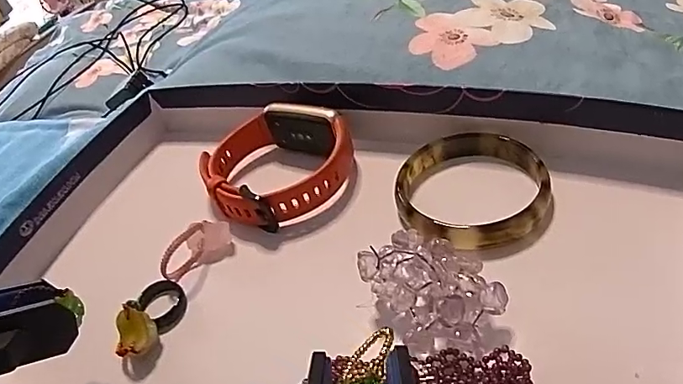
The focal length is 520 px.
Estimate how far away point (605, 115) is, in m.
0.185
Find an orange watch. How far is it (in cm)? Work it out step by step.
Location: (312, 130)
Edge pixels: (219, 210), (343, 119)
Apparent size = √((343 - 219)² + (210 - 119)²) = 154 px
Physical size ≈ 6.6 cm
Depth = focal length · physical size / apparent size = 520 · 6.6 / 154 = 22.3 cm
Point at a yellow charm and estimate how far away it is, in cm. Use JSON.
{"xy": [139, 335], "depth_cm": 17.5}
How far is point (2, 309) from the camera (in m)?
0.144
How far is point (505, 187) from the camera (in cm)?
20.0
